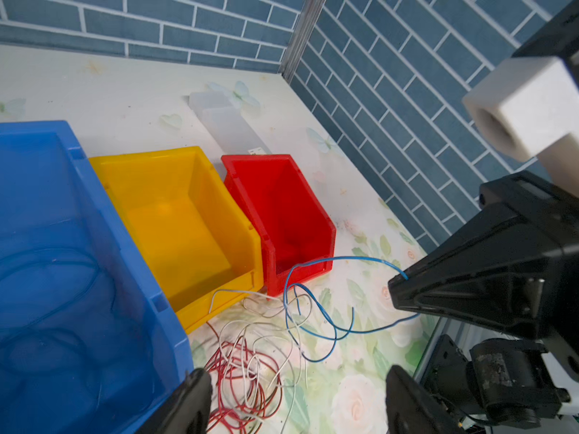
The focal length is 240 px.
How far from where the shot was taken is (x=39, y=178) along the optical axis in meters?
0.221

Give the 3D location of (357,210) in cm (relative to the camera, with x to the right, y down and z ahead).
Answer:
(14.9, -1.1, 53.0)

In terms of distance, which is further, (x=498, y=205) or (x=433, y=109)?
(x=433, y=109)

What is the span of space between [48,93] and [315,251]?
41.9 centimetres

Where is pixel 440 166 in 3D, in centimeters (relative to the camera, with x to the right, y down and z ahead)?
(34.1, -10.4, 54.6)

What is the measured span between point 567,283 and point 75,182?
33.3 centimetres

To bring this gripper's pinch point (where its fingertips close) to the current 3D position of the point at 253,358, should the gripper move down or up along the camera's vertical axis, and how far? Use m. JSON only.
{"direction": "down", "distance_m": 0.098}

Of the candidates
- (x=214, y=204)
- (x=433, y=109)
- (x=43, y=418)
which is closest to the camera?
(x=43, y=418)

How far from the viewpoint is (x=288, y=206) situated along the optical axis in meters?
0.398

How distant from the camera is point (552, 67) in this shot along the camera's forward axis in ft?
0.267

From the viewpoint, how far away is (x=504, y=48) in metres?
0.429

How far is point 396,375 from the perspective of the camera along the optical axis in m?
0.078

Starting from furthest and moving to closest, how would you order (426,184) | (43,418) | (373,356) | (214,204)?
1. (426,184)
2. (373,356)
3. (214,204)
4. (43,418)

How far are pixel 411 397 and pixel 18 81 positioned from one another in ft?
1.713

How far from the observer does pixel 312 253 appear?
0.377 m

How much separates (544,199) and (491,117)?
6.8 centimetres

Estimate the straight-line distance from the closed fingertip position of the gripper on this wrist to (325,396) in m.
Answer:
0.251

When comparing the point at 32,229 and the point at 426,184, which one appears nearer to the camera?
the point at 32,229

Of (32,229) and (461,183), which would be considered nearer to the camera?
(32,229)

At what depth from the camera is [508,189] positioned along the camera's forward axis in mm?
143

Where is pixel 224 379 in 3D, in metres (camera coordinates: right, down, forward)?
(-0.069, 0.162, 0.252)

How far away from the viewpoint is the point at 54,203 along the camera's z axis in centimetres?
24.5

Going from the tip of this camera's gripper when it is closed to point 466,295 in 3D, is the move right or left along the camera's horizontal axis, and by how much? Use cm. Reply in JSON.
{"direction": "right", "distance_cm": 9.5}

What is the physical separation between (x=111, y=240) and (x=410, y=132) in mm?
600

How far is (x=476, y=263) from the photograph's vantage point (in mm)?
125

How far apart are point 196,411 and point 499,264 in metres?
0.145

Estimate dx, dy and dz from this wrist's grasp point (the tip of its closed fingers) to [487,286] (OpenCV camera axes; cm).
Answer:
(10.3, -2.1, 3.3)
